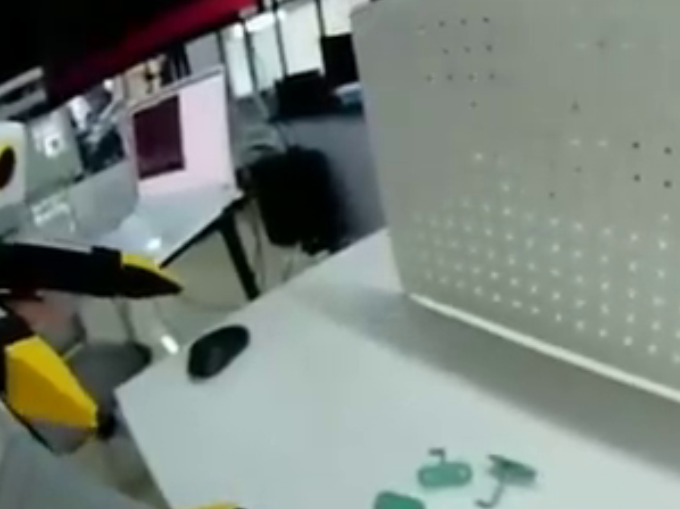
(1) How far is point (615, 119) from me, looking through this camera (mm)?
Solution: Approx. 297 millimetres
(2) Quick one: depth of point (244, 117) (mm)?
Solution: Approx. 5085 millimetres
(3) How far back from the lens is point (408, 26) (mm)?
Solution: Approx. 431 millimetres
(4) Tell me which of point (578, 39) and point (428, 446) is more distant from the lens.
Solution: Point (428, 446)
